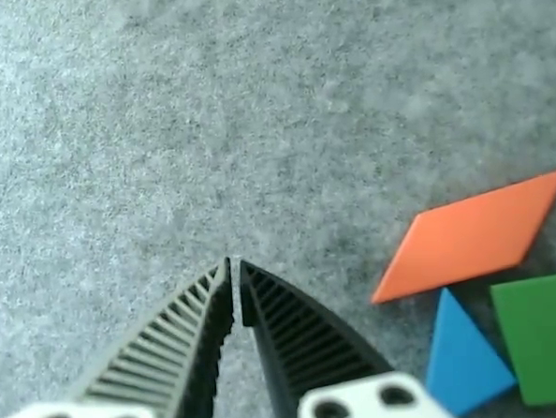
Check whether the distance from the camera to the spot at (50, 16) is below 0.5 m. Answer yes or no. yes
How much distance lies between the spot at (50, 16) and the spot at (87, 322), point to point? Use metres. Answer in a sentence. The straight-line distance between the spot at (50, 16) and the spot at (87, 322) is 0.179 m.
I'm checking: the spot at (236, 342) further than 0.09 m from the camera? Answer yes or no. yes
